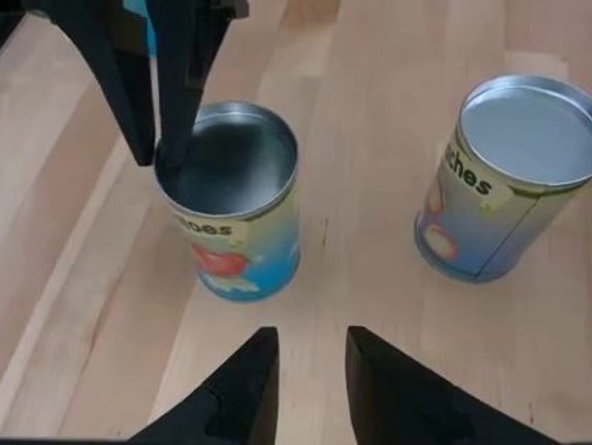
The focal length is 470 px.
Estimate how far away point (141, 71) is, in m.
0.201
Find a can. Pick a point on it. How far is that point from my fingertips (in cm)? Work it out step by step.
Where the fingertips would meet: at (309, 344), depth ~ 11.0 cm
Can: at (531, 145), depth ~ 20.8 cm
Ahead = object depth - fingertip depth = 20.8 - 11.0 = 9.8 cm
Right of the fingertips ~ 11.0 cm
Down from the fingertips ~ -7.2 cm
Distance = sqrt(ahead**2 + right**2 + down**2) = sqrt(9.8**2 + 11.0**2 + (-7.2)**2) = 16.4 cm
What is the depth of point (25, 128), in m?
0.359
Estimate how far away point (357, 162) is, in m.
0.327
